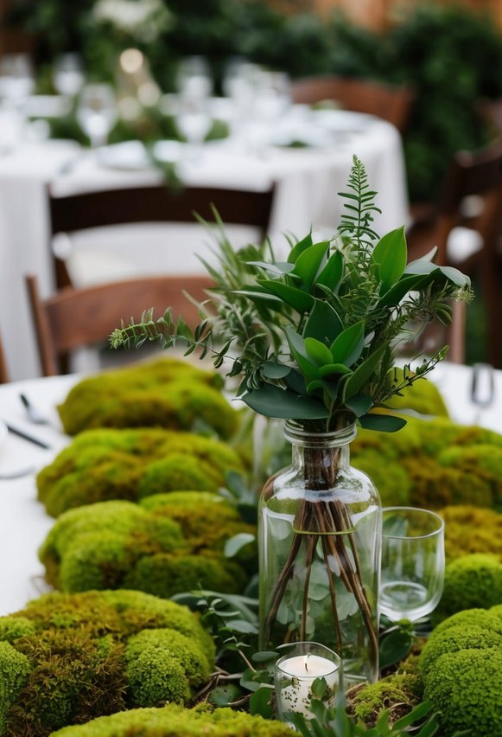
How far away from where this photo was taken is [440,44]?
6208 mm

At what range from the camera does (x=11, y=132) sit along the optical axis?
3.88 metres

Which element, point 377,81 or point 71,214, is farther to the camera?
point 377,81

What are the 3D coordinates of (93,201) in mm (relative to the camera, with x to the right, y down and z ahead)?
(-360, -382, 2638)

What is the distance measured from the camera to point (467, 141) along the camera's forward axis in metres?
6.19

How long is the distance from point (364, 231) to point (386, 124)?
3.43m

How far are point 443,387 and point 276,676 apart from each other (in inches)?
36.2

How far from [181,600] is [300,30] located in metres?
5.39

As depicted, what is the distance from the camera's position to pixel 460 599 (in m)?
1.05

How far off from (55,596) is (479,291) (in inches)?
170

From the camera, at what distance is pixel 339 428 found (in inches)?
36.3

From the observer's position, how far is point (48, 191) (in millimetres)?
2635

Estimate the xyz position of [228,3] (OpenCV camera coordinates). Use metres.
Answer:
(-0.12, -1.92, 6.08)

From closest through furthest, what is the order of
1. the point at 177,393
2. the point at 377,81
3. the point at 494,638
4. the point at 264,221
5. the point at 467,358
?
the point at 494,638, the point at 177,393, the point at 264,221, the point at 467,358, the point at 377,81

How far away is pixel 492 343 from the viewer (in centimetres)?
395

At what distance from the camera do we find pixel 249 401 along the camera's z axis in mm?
895

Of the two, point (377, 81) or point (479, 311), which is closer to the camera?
point (479, 311)

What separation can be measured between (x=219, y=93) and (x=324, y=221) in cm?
272

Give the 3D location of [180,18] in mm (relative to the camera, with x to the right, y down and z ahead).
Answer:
(-372, -1840, 6085)

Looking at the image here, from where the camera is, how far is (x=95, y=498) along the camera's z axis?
1284mm

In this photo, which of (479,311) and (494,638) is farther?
(479,311)

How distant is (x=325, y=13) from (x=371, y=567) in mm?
5780

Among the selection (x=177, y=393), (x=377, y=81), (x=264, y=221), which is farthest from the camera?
(x=377, y=81)
